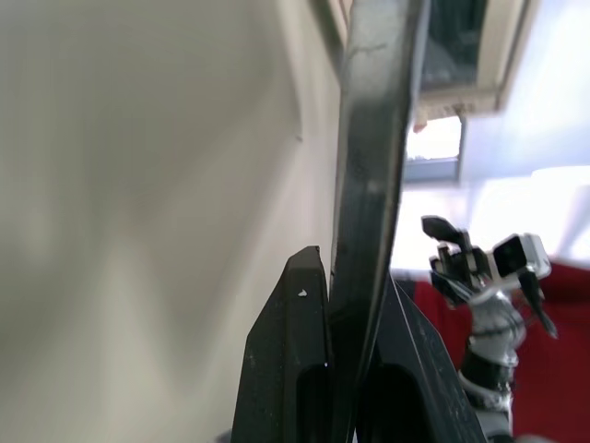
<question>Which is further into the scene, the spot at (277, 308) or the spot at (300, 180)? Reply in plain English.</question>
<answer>I'd go with the spot at (300, 180).</answer>
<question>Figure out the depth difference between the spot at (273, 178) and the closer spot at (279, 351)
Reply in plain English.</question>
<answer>Something like 175 millimeters.</answer>
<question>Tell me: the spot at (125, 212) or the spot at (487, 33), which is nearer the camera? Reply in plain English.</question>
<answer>Closer: the spot at (125, 212)</answer>
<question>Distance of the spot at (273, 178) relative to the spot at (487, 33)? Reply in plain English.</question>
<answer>302 millimeters or so.</answer>
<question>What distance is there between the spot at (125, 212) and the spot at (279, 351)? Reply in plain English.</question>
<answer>80 millimeters</answer>
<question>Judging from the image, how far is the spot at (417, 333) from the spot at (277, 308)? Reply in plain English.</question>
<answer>About 27 millimeters apart.</answer>
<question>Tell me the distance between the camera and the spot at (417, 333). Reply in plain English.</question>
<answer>Roughly 66 millimeters.</answer>
